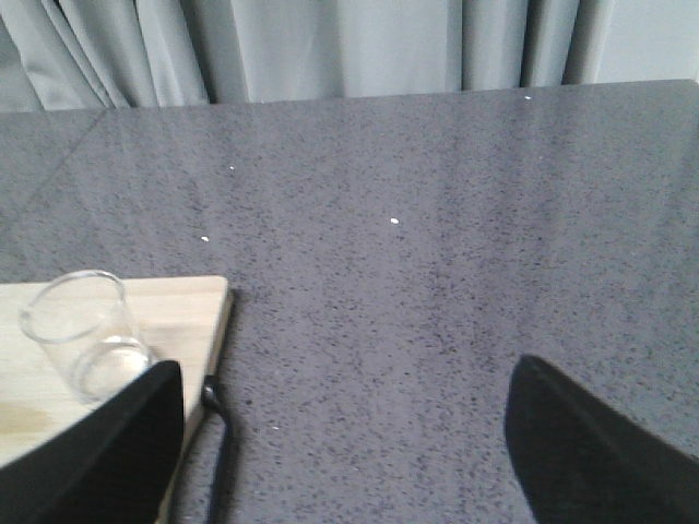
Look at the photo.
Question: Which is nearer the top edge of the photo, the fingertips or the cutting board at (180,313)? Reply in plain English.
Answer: The cutting board at (180,313) is closer to the top edge than the fingertips.

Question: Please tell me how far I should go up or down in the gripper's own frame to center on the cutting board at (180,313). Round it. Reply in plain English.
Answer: Move 0.09 metres down.

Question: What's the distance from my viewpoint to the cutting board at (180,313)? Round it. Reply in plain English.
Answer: Approximately 0.34 metres.

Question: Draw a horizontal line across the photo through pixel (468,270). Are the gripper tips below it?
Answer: Yes.

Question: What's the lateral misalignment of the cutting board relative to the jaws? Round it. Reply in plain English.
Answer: My estimate is 0.11 metres to the left.

